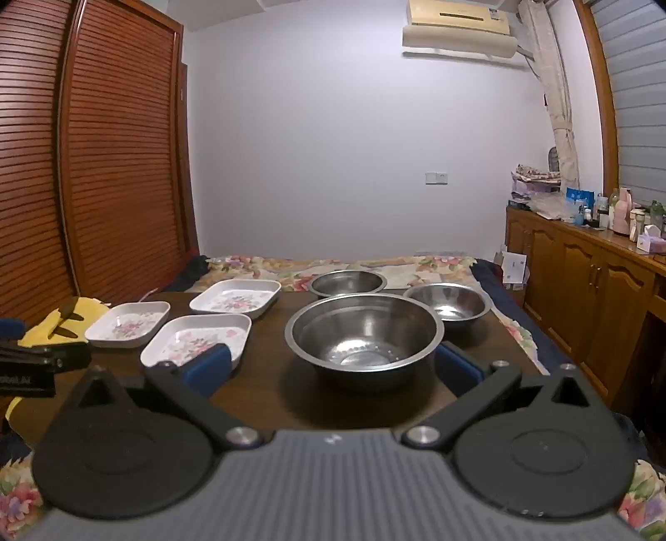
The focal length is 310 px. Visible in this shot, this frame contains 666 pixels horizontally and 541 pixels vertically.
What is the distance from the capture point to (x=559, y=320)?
4.506 feet

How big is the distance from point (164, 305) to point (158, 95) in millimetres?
1167

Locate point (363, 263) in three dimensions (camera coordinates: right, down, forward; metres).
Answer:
(0.142, -0.044, 1.604)

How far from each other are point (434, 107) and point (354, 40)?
80.7 cm

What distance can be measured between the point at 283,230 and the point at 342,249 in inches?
18.83

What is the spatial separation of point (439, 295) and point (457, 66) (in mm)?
2211

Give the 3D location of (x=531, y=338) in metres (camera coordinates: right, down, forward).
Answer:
(0.614, 0.210, 0.811)

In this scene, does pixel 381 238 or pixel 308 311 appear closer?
pixel 308 311

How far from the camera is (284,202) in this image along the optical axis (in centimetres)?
227.5

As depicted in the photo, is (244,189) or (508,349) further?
(244,189)

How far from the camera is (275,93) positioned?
2.017 meters

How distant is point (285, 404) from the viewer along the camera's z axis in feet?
0.959

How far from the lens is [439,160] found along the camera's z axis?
2058 mm

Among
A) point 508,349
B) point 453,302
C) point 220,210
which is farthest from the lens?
point 220,210

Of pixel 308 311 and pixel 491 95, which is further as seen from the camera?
pixel 491 95

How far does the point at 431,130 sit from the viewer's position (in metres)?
1.997

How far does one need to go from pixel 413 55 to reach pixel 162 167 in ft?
6.200

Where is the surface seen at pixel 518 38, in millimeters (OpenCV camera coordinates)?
(1456, -1857, 1576)

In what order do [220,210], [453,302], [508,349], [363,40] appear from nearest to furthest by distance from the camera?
[508,349]
[453,302]
[363,40]
[220,210]

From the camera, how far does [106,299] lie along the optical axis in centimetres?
89.1

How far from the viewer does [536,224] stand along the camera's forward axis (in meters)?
1.632

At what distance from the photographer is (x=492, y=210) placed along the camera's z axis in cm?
211.4

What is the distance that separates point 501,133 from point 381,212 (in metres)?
1.149
